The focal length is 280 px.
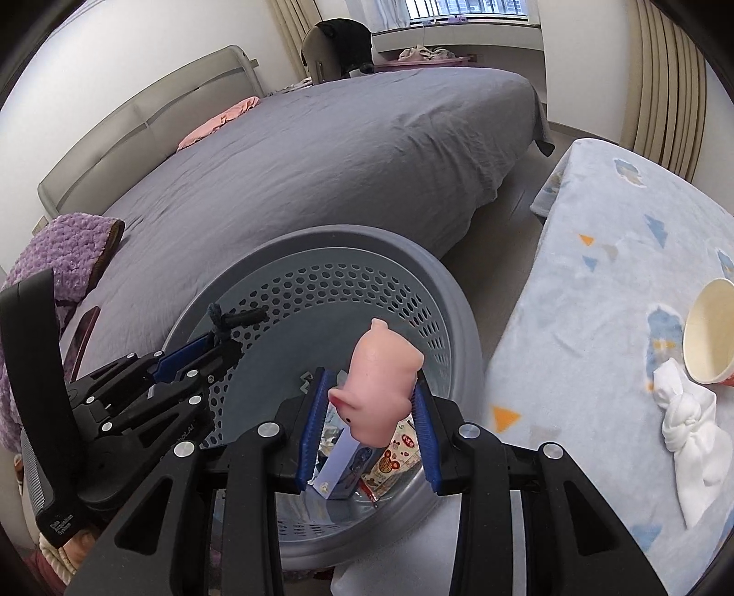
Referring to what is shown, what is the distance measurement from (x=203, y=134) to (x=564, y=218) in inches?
78.18

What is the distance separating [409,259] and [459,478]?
15.5 cm

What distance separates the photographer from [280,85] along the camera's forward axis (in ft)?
6.006

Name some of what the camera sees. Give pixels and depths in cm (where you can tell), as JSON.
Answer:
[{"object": "knotted white cloth", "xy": [692, 426]}, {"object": "pink toy pig", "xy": [380, 366], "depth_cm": 10.6}, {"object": "pale blue blanket", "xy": [619, 274]}, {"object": "tipped paper cup", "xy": [710, 330]}, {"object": "purple cloth", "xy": [60, 256]}, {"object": "basket", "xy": [367, 239], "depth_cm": 22.2}]

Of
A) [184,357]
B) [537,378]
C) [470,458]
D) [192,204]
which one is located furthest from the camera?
[192,204]

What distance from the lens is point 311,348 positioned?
35.1cm

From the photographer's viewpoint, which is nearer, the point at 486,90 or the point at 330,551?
the point at 330,551

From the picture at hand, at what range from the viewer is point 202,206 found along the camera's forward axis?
0.358 meters

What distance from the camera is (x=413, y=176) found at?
40.2 cm

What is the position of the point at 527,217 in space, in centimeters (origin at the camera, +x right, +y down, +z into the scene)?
(55.1, -33.2, 82.7)

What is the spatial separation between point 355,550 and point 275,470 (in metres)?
0.077

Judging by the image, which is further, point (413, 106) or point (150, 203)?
point (150, 203)

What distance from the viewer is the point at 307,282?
0.287 m

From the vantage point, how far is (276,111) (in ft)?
2.817

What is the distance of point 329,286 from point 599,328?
0.249 metres

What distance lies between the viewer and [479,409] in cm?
13.0

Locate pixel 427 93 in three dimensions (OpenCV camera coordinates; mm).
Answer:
(132, -499, 486)

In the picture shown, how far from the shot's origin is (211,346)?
0.181m
